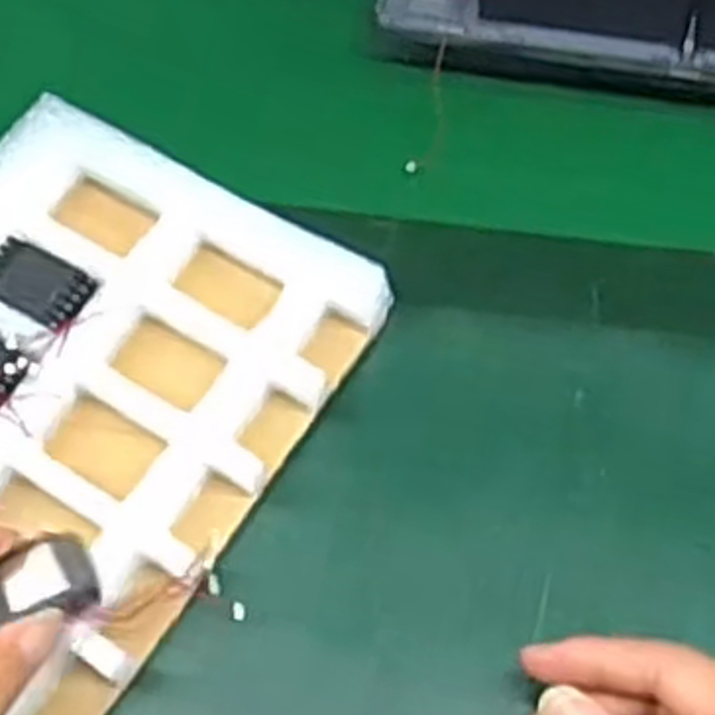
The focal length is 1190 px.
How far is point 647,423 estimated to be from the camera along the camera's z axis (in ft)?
1.322

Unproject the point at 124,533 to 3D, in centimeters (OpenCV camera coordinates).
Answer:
(-7.3, 5.5, 38.1)

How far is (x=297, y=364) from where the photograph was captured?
409 millimetres

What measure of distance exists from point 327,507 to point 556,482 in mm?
77

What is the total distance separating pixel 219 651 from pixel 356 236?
0.518 feet

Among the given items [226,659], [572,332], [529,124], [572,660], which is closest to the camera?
[572,660]

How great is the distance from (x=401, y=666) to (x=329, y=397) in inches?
3.67

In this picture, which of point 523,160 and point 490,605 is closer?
point 490,605

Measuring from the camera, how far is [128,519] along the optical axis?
381 mm

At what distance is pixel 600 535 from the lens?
15.28 inches

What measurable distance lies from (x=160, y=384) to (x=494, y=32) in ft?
0.629

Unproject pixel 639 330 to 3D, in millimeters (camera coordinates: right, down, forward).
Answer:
(100, -9, 418)

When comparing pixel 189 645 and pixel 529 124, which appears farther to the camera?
pixel 529 124

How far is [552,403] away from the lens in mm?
409

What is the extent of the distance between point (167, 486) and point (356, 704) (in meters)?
0.090

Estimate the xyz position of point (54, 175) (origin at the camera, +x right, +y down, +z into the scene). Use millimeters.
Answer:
(-112, -67, 441)

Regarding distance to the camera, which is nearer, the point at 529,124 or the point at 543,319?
the point at 543,319

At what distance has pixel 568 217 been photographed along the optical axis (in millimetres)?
479

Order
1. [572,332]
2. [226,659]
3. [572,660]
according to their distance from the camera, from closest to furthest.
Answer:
[572,660], [226,659], [572,332]

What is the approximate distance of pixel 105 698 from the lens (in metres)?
0.374

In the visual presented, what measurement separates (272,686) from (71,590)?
6.9cm

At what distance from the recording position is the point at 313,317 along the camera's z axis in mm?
412

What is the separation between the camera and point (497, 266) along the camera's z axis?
0.433 meters
